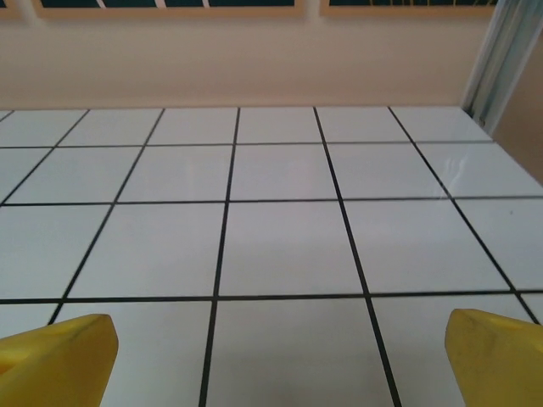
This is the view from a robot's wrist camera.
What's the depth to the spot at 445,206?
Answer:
approx. 289 mm
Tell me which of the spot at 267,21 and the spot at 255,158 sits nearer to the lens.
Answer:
the spot at 255,158
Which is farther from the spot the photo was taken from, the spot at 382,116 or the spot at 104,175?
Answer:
the spot at 382,116
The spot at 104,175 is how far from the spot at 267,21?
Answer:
approx. 275 mm
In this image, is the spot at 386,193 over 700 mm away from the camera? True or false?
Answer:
false
